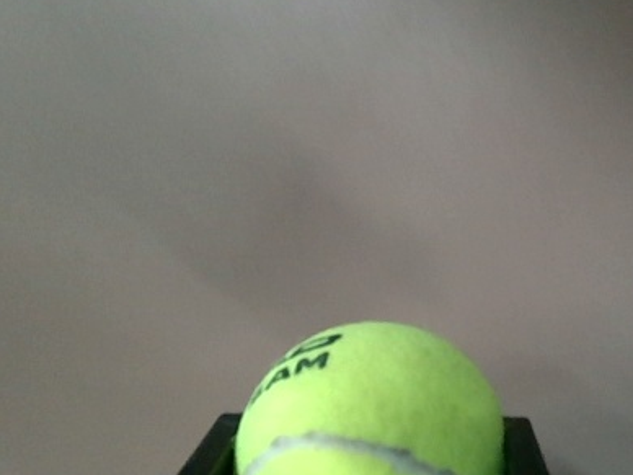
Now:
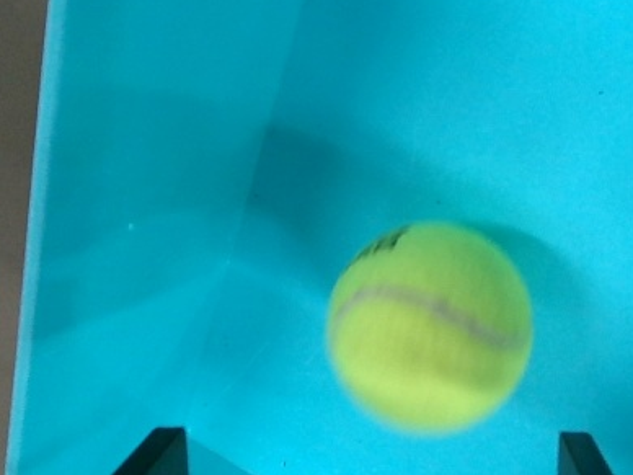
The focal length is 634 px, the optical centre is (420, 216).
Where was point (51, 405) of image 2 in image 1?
out of view
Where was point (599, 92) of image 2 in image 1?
out of view
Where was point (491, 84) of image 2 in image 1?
out of view
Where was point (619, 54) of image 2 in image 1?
out of view
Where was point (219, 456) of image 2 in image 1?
out of view
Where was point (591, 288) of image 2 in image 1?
out of view
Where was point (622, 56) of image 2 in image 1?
out of view
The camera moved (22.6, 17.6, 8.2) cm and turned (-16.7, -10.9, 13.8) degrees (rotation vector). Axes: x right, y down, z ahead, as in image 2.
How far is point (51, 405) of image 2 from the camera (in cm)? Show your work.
Same point in image 1: out of view, so can't triangulate
Estimated depth ≈ 19.9 cm
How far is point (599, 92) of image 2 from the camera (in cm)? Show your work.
Same point in image 1: out of view, so can't triangulate
Estimated depth ≈ 19.8 cm
